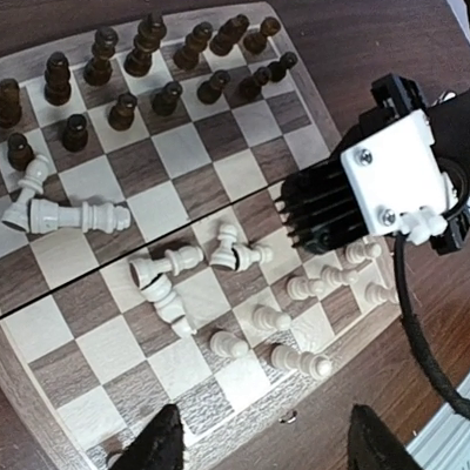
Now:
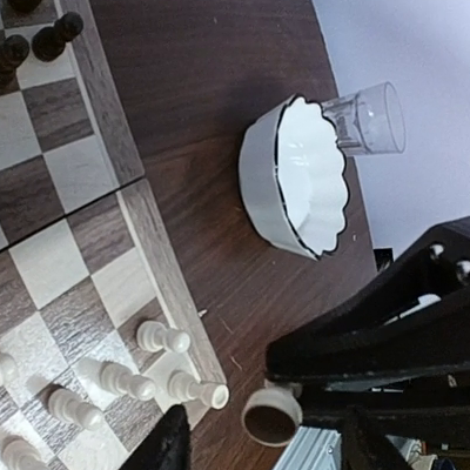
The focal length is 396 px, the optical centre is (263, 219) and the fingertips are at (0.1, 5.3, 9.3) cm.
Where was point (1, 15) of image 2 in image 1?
[243, 56]
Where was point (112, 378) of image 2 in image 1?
[329, 275]
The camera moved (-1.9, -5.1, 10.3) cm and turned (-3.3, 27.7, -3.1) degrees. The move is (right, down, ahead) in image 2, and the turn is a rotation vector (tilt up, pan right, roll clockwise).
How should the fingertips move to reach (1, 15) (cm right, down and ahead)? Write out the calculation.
Match in image 1: (243, 56)
Lens distortion: too large to triangulate
Depth ≈ 13.1 cm
Right of the camera ≈ -11.4 cm
Down from the camera ≈ -8.9 cm
From the fingertips = (right, down, depth) - fingertips = (-11.4, -8.9, 13.1) - (0.1, 5.3, 9.3) = (-11.5, -14.2, 3.8) cm
Between the fingers? no
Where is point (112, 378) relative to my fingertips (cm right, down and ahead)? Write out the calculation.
Match in image 1: (329, 275)
Lens distortion: too large to triangulate
Depth ≈ 16.2 cm
Right of the camera ≈ -6.9 cm
Down from the camera ≈ 7.3 cm
From the fingertips = (right, down, depth) - fingertips = (-6.9, 7.3, 16.2) - (0.1, 5.3, 9.3) = (-7.0, 2.0, 6.9) cm
Between the fingers? no
